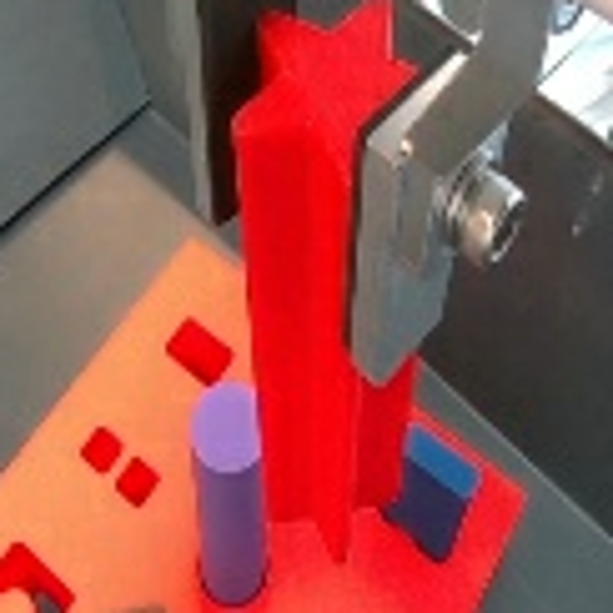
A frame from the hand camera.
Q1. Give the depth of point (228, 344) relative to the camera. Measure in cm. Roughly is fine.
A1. Maybe 45 cm.

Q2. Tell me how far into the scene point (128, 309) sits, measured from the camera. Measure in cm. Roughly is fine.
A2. I'd say 52 cm.

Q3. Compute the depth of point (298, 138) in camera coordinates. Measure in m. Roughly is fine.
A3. About 0.13 m from the camera.

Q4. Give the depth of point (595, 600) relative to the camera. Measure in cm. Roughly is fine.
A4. That's 44 cm.

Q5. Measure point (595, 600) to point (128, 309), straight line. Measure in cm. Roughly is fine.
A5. Approximately 32 cm.

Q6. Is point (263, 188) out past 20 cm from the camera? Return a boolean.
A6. False

